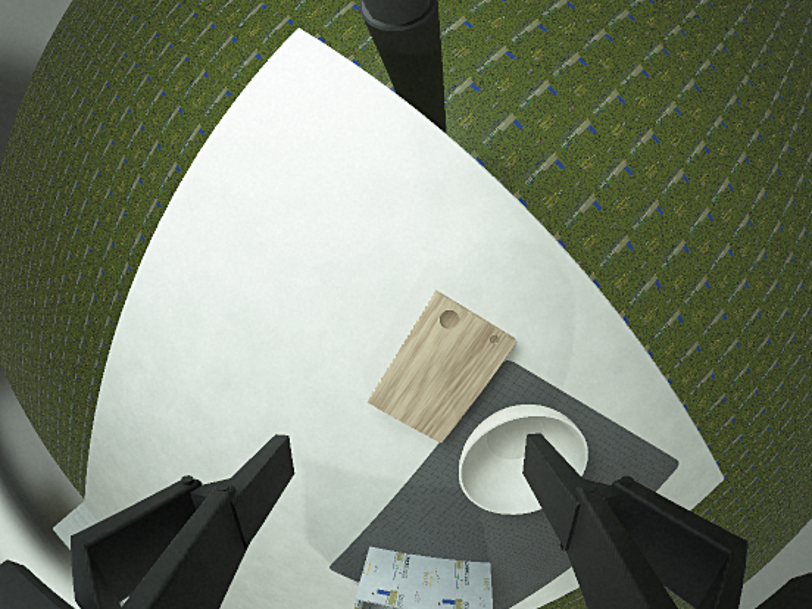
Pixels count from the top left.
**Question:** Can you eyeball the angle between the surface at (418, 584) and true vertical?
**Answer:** 0 deg

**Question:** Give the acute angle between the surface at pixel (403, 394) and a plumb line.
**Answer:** 90 deg

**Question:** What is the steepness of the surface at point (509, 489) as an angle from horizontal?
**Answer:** 64 deg

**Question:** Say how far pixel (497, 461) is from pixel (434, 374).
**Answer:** 0.148m

